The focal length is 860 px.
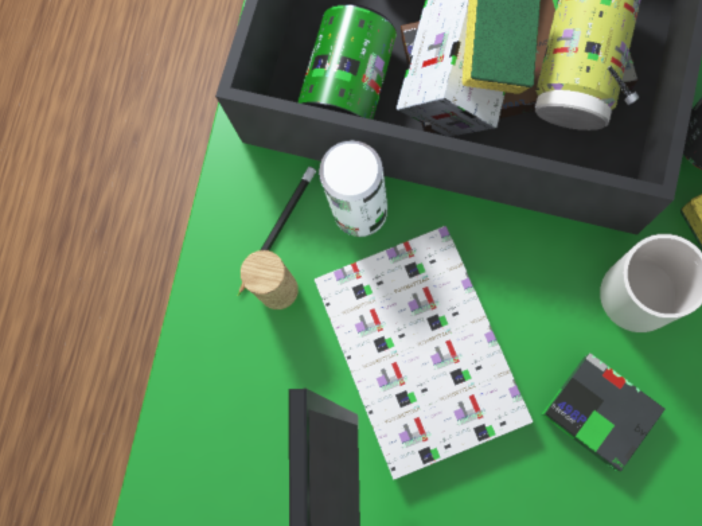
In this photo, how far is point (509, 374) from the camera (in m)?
0.78

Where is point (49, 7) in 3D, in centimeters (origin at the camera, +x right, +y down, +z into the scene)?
(-58.5, -49.5, 165.5)

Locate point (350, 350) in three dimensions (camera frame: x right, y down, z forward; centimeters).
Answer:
(-0.1, 8.1, 79.3)

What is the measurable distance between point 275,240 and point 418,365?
0.615 feet

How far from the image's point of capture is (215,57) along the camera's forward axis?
5.272ft

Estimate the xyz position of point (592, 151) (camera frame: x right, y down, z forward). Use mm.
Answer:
(237, -110, 837)

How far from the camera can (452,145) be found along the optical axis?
28.62 inches

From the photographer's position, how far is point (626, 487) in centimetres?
77.4

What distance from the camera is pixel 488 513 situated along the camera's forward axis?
0.78 meters

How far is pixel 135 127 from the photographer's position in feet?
5.21

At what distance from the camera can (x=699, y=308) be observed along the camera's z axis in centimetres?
80.1

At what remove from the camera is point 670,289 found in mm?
803

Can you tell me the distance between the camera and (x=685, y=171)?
82.9cm
